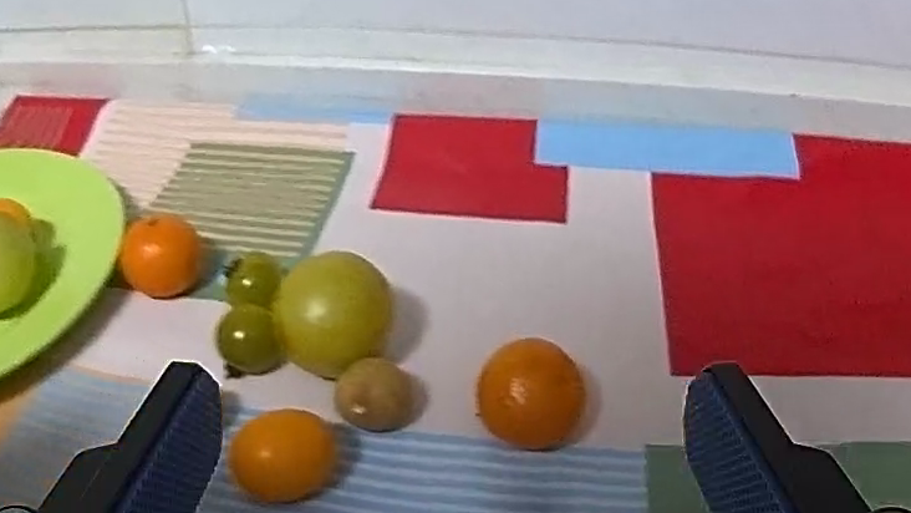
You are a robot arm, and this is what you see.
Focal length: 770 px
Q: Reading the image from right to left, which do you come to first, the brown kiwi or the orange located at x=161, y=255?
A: the brown kiwi
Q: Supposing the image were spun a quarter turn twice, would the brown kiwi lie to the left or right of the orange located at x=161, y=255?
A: left
